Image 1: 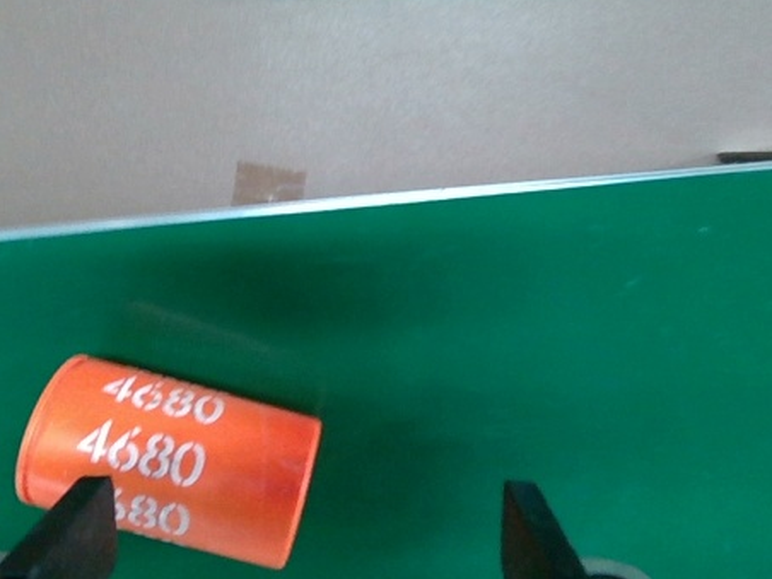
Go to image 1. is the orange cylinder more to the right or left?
Left
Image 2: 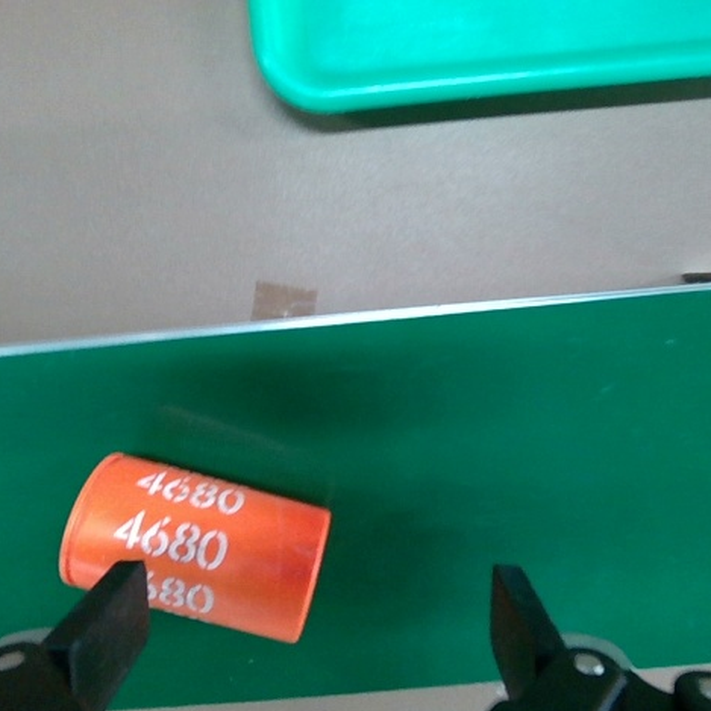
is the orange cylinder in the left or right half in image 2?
Left
